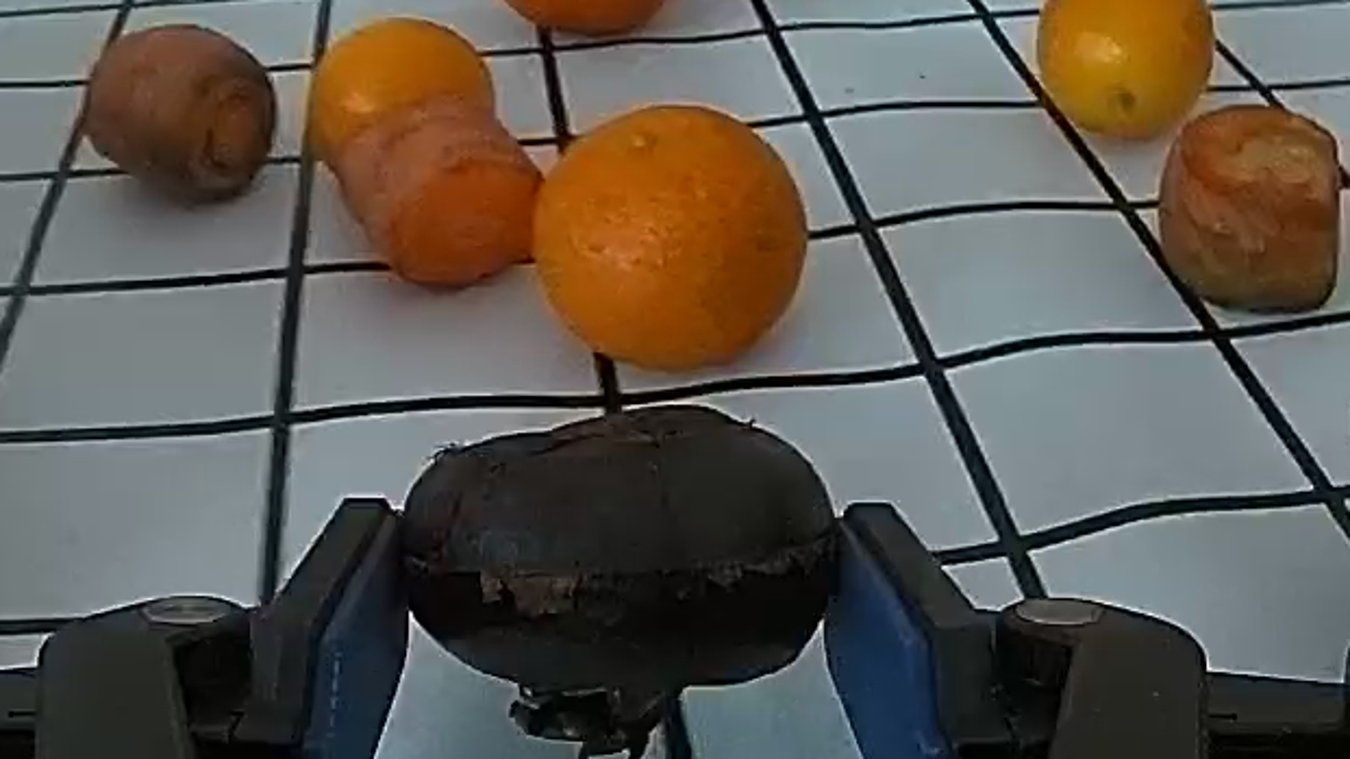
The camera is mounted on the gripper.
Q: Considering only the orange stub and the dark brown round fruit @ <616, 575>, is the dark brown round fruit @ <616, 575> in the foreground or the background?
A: The foreground
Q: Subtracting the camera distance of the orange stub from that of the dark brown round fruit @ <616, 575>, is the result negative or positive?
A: Negative
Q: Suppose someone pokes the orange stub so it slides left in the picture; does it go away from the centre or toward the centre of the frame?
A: Away from the centre
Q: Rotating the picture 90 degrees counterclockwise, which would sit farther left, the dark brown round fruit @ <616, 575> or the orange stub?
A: The orange stub
